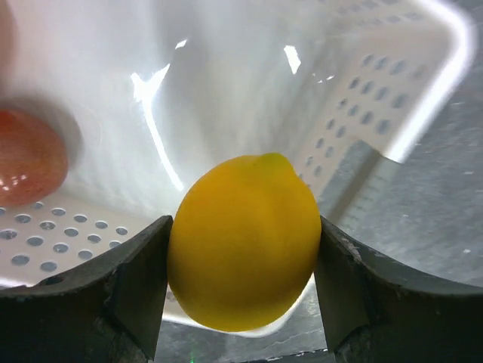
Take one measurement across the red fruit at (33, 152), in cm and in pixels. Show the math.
True size ≈ 5.2 cm
Edge pixels: (33, 117), (33, 202)
Size in pixels = 202 − 117 = 85 px
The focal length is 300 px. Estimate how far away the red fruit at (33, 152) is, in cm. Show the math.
Depth = focal length × true size ÷ size in pixels = 300 × 5.2 ÷ 85 = 18.4 cm
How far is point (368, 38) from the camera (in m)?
0.195
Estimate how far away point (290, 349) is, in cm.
35.0
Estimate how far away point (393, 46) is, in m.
0.168
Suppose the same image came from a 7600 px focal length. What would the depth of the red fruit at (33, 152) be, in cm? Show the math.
Depth = focal length × true size ÷ size in pixels = 7600 × 5.2 ÷ 85 = 464.9 cm
